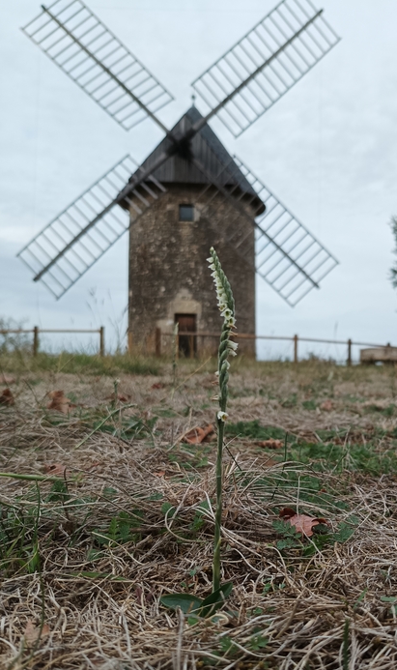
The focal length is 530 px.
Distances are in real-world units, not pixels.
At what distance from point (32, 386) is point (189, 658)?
4198 millimetres

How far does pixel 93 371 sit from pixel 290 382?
3.00 metres

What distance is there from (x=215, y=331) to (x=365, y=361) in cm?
697

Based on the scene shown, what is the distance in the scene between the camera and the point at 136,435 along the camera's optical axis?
3057mm

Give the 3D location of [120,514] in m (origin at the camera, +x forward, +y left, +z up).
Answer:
(1.77, 0.26, -0.60)

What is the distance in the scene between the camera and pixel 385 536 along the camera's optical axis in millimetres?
1802

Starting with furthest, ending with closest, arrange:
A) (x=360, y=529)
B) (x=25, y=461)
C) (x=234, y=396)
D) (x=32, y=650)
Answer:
1. (x=234, y=396)
2. (x=25, y=461)
3. (x=360, y=529)
4. (x=32, y=650)

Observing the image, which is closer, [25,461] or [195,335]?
[25,461]

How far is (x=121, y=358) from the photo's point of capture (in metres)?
6.79

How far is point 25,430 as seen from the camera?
9.98 feet

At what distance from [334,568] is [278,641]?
400 millimetres

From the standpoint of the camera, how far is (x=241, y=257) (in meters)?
15.5

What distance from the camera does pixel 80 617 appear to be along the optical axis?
1331 millimetres

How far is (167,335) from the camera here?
48.5 feet

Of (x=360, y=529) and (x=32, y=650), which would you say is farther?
(x=360, y=529)

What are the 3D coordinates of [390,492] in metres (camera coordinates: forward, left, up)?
(2.31, -0.83, -0.68)

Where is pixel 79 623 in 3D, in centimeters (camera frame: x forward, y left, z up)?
(130, 29, -70)

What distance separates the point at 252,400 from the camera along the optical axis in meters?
5.18

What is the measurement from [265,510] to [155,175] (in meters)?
14.2

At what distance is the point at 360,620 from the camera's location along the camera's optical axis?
50.2 inches

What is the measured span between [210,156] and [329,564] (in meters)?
14.2

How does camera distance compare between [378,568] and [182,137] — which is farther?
[182,137]

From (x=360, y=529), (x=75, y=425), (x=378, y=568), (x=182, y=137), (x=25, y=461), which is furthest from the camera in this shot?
(x=182, y=137)
